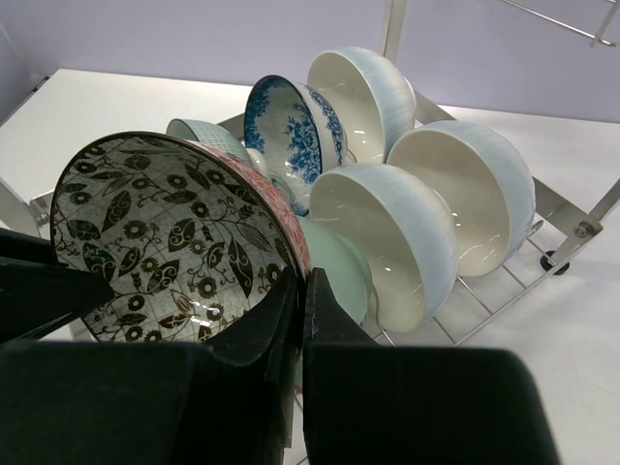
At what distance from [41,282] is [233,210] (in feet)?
0.265

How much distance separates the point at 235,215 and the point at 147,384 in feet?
0.493

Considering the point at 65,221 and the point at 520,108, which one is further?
the point at 520,108

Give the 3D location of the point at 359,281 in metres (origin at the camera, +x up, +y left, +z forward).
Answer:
(-0.029, -0.024, 0.222)

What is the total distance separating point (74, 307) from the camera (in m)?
0.157

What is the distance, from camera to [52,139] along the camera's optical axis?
1.511ft

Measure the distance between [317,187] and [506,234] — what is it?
0.418 feet

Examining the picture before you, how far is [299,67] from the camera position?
0.499 meters

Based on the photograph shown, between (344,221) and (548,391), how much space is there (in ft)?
0.687

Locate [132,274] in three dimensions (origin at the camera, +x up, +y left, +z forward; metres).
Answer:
(-0.021, 0.090, 0.184)

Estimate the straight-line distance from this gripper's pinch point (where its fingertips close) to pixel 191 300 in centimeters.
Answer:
7.7

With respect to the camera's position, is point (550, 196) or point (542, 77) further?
point (542, 77)

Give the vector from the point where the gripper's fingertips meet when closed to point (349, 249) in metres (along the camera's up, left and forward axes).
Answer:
(0.007, -0.025, 0.090)

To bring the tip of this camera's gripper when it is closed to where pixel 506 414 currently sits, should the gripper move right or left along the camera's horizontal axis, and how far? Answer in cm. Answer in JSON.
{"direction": "right", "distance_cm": 2.1}

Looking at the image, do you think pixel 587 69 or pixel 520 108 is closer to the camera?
pixel 587 69

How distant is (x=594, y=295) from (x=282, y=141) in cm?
31.9

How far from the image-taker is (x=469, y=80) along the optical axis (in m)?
0.477

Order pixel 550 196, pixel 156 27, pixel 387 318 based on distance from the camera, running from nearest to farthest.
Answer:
1. pixel 387 318
2. pixel 550 196
3. pixel 156 27

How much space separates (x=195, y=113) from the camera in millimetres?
491

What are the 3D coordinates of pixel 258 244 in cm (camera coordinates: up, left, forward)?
(-0.7, 2.8, 18.2)

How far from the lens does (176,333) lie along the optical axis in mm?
188

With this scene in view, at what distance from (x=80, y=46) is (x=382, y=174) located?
0.528 metres

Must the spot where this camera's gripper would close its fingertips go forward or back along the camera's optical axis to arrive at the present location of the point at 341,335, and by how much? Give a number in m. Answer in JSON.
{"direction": "back", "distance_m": 0.066}

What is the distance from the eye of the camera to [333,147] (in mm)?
286

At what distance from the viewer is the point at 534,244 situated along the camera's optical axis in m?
0.372

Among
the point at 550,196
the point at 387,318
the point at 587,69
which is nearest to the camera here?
the point at 387,318

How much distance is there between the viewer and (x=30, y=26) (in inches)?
20.35
